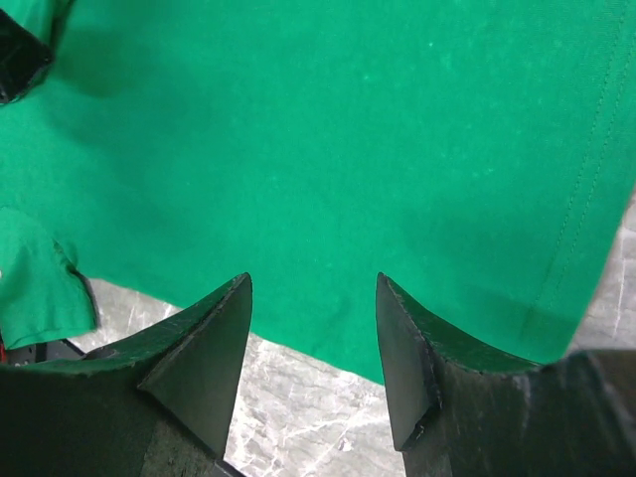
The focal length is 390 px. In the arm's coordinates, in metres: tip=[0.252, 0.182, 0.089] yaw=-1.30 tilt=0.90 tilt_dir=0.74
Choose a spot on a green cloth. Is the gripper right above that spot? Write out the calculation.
Green cloth: at (312, 146)
Spot straight below the gripper: (387, 257)
Error right in the picture ≈ -0.047 m
Error up in the picture ≈ 0.063 m
Picture right, in the arm's axes = (cos(yaw), sin(yaw)) = (cos(-1.30), sin(-1.30)) = (0.267, -0.964)
Picture up, in the arm's axes = (-sin(yaw), cos(yaw)) = (0.964, 0.267)
Move = error right * picture right + error up * picture up = -0.047 * (0.267, -0.964) + 0.063 * (0.964, 0.267) = (0.048, 0.062) m
Target = tip + move = (0.252, 0.182) + (0.048, 0.062) = (0.300, 0.244) m
Distance to move = sqrt(0.048^2 + 0.062^2) = 0.078 m
Lined up (within 0.02 m)? 0.078 >= 0.02, so no
